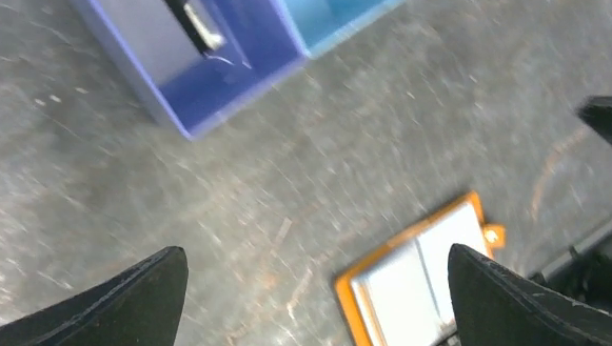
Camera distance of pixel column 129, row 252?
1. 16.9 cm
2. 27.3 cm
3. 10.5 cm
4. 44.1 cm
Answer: 2
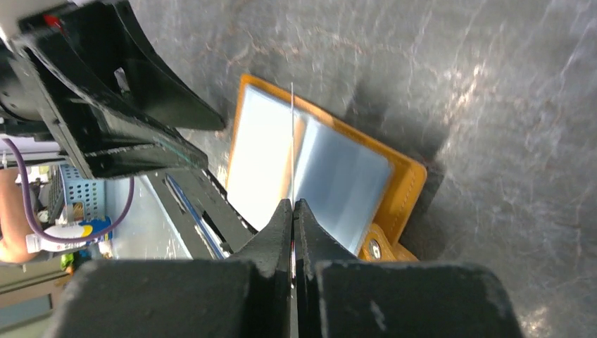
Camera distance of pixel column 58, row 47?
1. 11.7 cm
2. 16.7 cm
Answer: 2
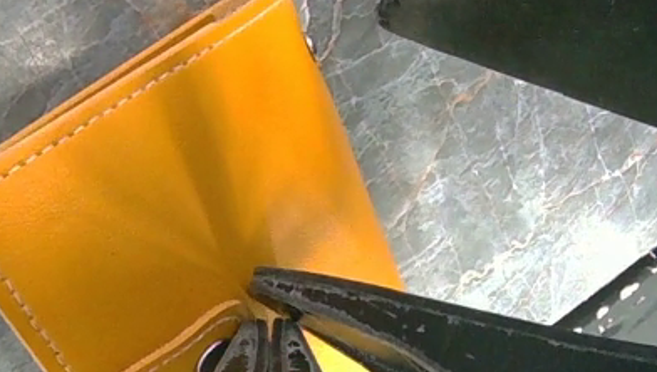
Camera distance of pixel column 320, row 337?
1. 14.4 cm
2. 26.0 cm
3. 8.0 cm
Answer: 1
